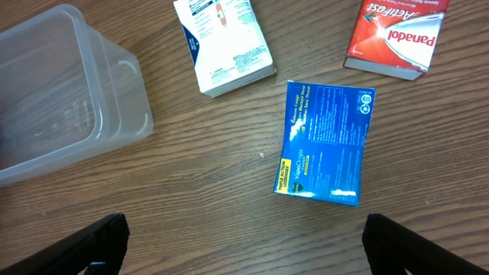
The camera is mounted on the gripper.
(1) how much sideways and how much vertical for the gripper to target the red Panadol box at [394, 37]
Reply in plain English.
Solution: Shift it 137 mm to the right and 60 mm up.
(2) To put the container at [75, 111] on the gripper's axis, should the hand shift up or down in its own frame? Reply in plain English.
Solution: For pointing at the container at [75, 111], the required vertical shift in the end effector's frame is down.
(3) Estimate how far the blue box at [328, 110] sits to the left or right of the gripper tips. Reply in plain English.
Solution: For the blue box at [328, 110]: 81 mm to the right.
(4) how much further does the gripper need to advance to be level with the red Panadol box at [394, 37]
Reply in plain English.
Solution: 170 mm along the approach axis.
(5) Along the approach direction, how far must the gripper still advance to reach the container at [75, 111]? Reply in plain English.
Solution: Roughly 248 mm ahead of the tips.
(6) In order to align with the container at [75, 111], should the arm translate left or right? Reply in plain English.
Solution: Left, no doubt.
